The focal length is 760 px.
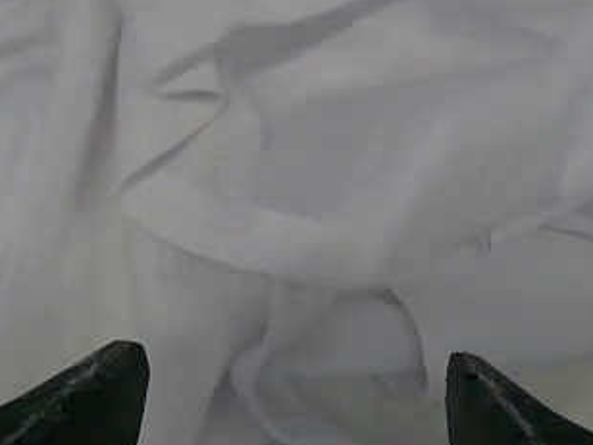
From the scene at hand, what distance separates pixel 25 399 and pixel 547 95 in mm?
231

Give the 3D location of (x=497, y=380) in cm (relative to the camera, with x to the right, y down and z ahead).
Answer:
(3.3, 2.6, 12.2)

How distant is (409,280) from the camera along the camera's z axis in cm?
26.7

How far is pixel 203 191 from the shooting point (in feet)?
0.856

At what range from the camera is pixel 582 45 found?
0.294m

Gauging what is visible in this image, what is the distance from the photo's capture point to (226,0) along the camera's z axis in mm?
276

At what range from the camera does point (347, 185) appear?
10.57 inches

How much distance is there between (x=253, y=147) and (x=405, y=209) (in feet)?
0.187

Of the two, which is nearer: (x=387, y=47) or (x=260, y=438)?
(x=260, y=438)

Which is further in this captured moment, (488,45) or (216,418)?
(488,45)

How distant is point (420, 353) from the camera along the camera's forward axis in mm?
268

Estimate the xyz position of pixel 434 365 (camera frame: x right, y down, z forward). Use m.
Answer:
(0.049, 0.051, 0.265)

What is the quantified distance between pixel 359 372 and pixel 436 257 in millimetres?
50

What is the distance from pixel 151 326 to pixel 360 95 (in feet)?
0.362

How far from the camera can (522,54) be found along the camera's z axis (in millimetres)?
289

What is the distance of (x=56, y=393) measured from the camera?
0.114 m

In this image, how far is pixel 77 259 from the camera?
255 mm

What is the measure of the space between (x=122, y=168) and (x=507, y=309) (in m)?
0.146

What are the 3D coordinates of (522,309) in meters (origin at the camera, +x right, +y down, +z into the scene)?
(0.084, 0.032, 0.275)

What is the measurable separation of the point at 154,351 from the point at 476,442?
15.8 cm

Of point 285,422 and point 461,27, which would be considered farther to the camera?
point 461,27
